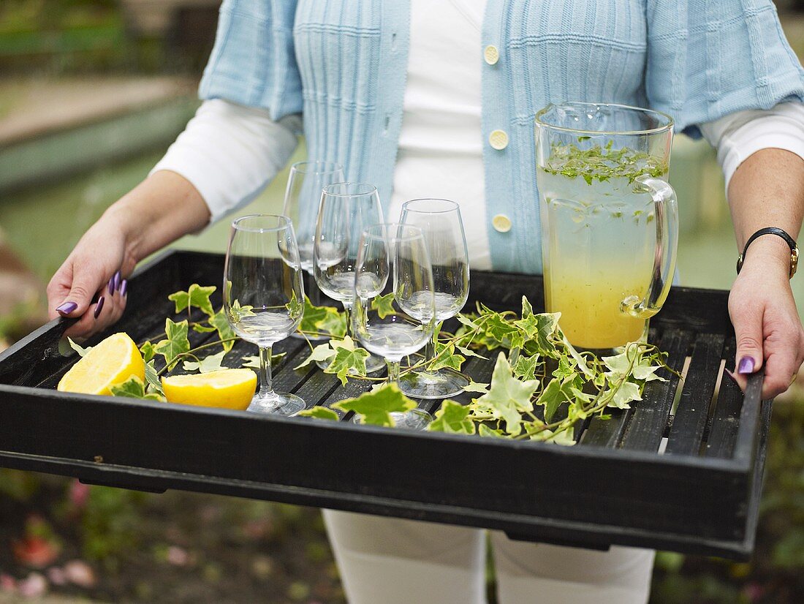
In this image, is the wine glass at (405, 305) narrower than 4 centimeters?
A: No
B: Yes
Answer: A
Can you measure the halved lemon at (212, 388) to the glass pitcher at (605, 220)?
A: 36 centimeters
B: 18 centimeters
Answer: A
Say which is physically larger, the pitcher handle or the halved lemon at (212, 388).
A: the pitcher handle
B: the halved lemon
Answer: A
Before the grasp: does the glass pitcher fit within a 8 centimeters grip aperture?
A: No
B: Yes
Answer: A
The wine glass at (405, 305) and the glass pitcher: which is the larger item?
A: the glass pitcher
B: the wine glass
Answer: A
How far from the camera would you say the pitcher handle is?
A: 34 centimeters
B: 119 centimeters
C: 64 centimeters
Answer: B
